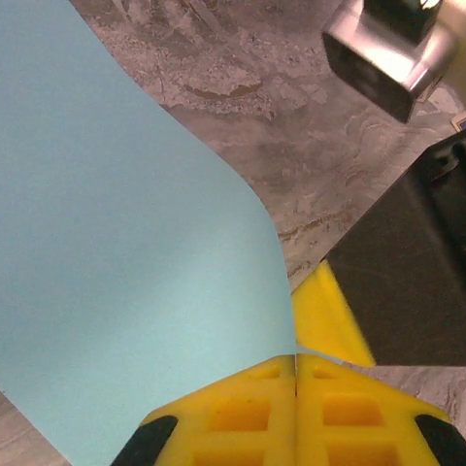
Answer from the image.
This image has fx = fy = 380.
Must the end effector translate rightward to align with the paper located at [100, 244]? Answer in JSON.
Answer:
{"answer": false}
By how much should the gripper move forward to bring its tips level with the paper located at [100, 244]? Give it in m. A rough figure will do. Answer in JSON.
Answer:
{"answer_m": 0.05}
